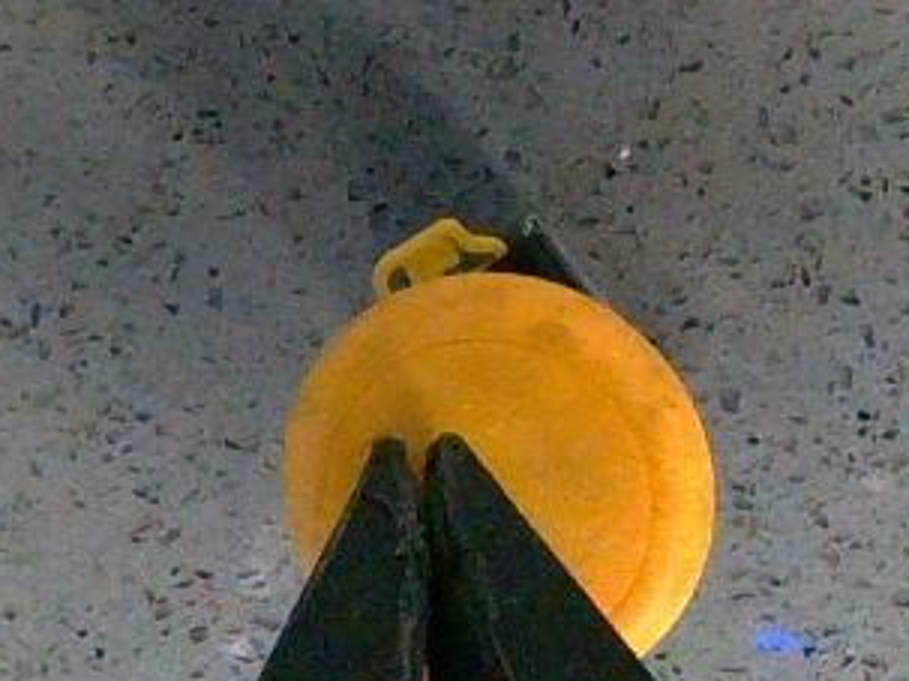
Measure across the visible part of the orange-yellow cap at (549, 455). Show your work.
True span ≈ 3.5 cm
Opposite edges: (301, 395), (712, 495)
Span in pixels = sqrt((712 - 301)^2 + (495 - 395)^2) = 423 px
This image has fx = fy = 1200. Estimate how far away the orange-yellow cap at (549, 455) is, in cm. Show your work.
Depth = focal length * true span / span in pixels = 1200 * 3.5 / 423 = 9.9 cm
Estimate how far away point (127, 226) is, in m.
0.180
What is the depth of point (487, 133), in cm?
16.8
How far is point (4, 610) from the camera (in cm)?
18.7
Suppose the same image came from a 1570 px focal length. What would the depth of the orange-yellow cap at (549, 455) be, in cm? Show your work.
Depth = focal length * true span / span in pixels = 1570 * 3.5 / 423 = 13.0 cm
